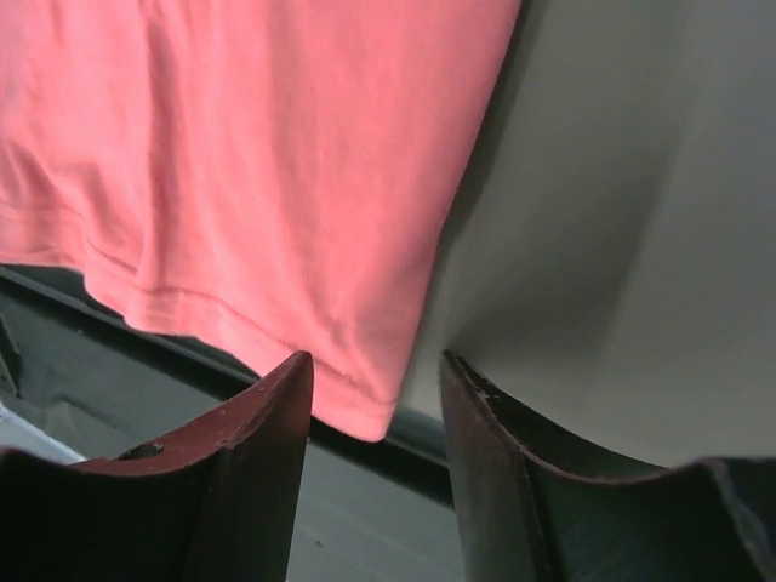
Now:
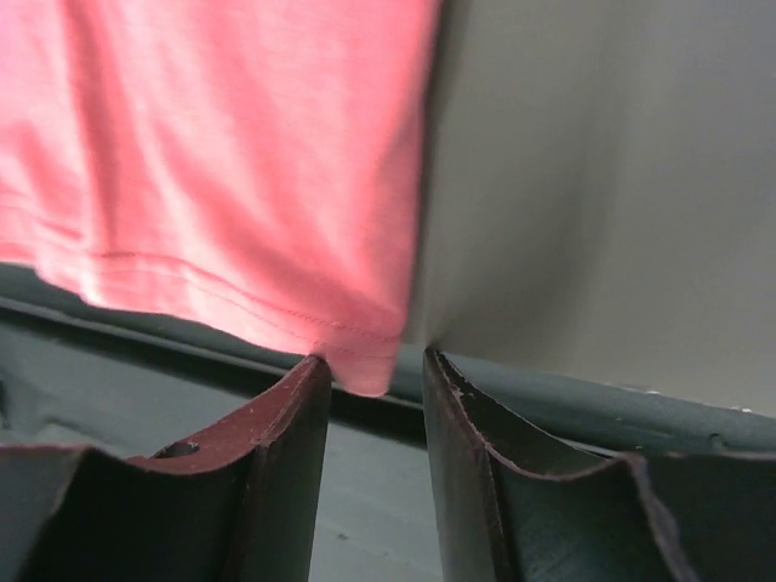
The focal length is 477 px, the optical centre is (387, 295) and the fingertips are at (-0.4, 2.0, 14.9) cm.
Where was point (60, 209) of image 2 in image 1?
[114, 240]
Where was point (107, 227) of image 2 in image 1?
[158, 269]
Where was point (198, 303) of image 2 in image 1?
[226, 334]
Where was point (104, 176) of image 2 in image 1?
[163, 230]
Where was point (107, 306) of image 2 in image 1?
[144, 329]
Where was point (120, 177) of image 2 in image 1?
[175, 228]
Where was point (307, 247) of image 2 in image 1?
[326, 313]
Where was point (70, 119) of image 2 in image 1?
[141, 177]
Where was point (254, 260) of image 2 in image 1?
[283, 316]
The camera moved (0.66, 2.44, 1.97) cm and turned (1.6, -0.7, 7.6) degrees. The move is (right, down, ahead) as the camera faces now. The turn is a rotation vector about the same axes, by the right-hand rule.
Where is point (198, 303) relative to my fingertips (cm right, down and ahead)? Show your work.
In image 1: (226, 334)
Lens distortion: small
With the camera's turn undone = (226, 334) rotated by (-1.6, 0.7, -7.6) degrees = (239, 368)
Shift in y = 368 - 303 = 65 px
Pixels from centre = 368 - 295 = 73 px
Depth = (focal length · move down - pixels from centre · move ahead) / shift = (477 · 2.44 - 73 · 1.97) / 65 = (1163.88 - 143.81) / 65 = 1020.07 / 65 = 15.7 cm
Right of the camera = (x - centre x) · depth / focal length = (198 - 387) · 15.7 / 477 = -6.2 cm
Down from the camera = (y - centre y) · depth / focal length = (303 - 295) · 15.7 / 477 = 0.3 cm
Offset = (right, down, depth) - fingertips = (-6.2, 0.3, 15.7) - (-0.4, 2.0, 14.9) = (-5.8, -1.7, 0.8) cm
Between the fingers? no
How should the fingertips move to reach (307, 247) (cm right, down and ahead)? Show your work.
In image 1: (326, 313)
Lens distortion: small
With the camera's turn undone = (326, 313) rotated by (-1.6, 0.7, -7.6) degrees = (336, 334)
Shift in y = 334 - 247 = 87 px
Pixels from centre = 334 - 295 = 39 px
Depth = (focal length · move down - pixels from centre · move ahead) / shift = (477 · 2.44 - 39 · 1.97) / 87 = (1163.88 - 76.83) / 87 = 1087.05 / 87 = 12.5 cm
Right of the camera = (x - centre x) · depth / focal length = (307 - 387) · 12.5 / 477 = -2.1 cm
Down from the camera = (y - centre y) · depth / focal length = (247 - 295) · 12.5 / 477 = -1.3 cm
Offset = (right, down, depth) - fingertips = (-2.1, -1.3, 12.5) - (-0.4, 2.0, 14.9) = (-1.7, -3.3, -2.4) cm
Between the fingers? no
